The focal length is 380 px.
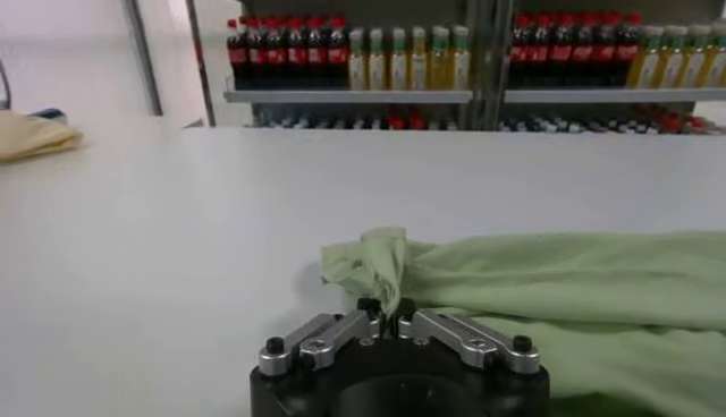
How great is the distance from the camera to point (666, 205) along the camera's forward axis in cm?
35.5

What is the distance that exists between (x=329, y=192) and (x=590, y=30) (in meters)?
1.295

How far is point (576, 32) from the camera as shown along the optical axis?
1235mm

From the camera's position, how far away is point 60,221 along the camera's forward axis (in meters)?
0.336

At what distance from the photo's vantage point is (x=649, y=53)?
1.230 meters

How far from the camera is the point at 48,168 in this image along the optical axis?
451mm

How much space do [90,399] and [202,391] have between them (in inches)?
2.10

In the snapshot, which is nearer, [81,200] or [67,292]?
[67,292]

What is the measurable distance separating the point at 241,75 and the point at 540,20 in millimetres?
1063

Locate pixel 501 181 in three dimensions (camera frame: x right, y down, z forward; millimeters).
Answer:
(152, -36, 409)

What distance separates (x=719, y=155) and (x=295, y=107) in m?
1.425

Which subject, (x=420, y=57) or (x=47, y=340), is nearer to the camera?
(x=47, y=340)

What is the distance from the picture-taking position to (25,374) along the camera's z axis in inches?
7.63

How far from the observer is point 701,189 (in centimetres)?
38.7

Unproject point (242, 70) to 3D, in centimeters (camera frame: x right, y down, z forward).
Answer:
(-43.9, -52.1, 135.3)

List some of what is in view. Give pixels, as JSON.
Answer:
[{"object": "fabric", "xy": [374, 263]}]

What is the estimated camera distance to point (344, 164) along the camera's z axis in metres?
0.454

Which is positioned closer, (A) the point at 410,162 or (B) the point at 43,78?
(A) the point at 410,162
